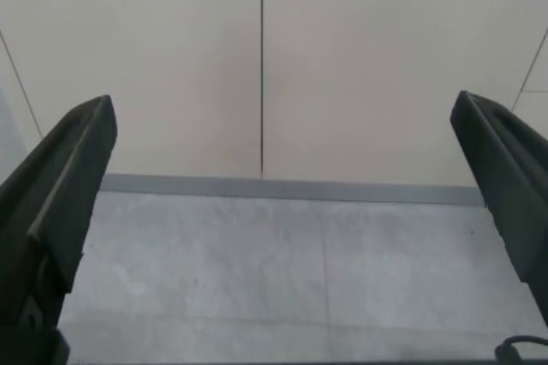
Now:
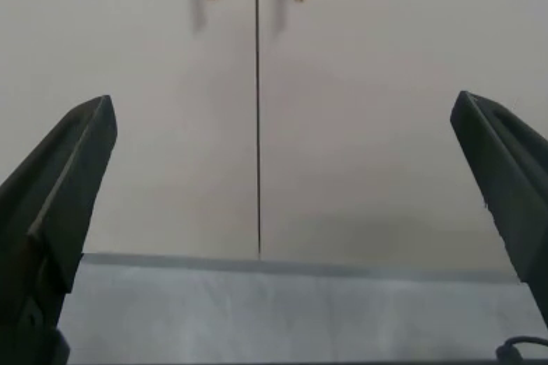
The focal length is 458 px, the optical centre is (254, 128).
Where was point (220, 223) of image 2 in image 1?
[228, 142]
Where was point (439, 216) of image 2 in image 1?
[409, 132]
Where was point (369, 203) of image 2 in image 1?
[352, 120]
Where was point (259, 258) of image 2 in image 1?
[261, 176]
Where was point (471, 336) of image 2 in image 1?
[440, 245]
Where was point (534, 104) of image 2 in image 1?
[477, 26]
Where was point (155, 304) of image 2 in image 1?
[171, 224]
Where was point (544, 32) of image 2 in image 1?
out of view
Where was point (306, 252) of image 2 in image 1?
[301, 170]
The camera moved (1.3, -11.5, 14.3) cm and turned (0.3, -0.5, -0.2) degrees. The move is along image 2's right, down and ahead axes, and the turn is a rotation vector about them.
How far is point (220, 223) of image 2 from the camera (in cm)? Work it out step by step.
Same point in image 1: (228, 142)
Lens distortion: small
Without the rotation = (228, 142) rotated by (-0.3, 0.5, 0.2) degrees = (232, 144)
Parallax in y = 144 − 223 = -79 px
Pixels from centre = 144 − 128 = 16 px
Depth = (focal length × move down − pixels from centre × move ahead) / parallax = (458 × (-11.5) − 16 × 14.3) / (-79) = (-5267 − 228.8) / (-79) = -5495.8 / (-79) = 69.6 cm
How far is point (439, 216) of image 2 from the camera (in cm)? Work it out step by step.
Same point in image 1: (409, 132)
Lens distortion: small
Without the rotation = (409, 132) rotated by (-0.3, 0.5, 0.2) degrees = (413, 135)
Parallax in y = 135 − 216 = -81 px
Pixels from centre = 135 − 128 = 7 px
Depth = (focal length × move down − pixels from centre × move ahead) / parallax = (458 × (-11.5) − 7 × 14.3) / (-81) = (-5267 − 100.1) / (-81) = -5367.1 / (-81) = 66.3 cm
